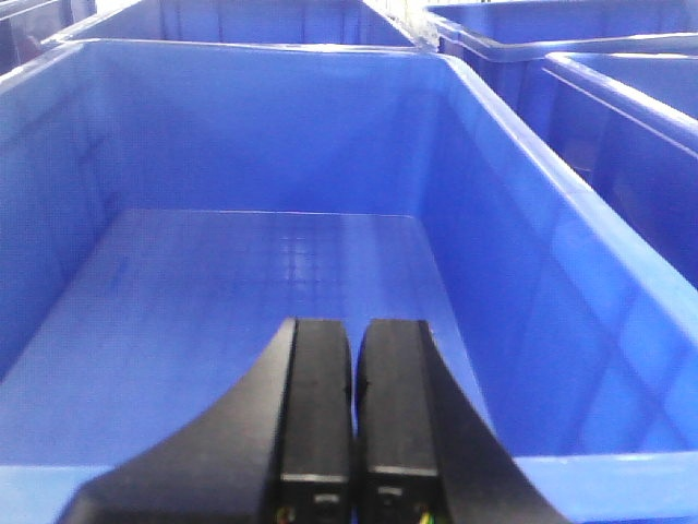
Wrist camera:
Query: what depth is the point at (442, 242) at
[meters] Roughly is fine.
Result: 0.45 m.
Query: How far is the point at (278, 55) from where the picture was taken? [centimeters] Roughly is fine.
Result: 46 cm.
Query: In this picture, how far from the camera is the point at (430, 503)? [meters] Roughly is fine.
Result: 0.08 m.
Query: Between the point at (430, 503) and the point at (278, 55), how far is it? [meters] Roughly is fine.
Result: 0.43 m.
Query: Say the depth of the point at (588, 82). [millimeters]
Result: 441 mm.
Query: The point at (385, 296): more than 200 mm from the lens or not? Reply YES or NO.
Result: YES.
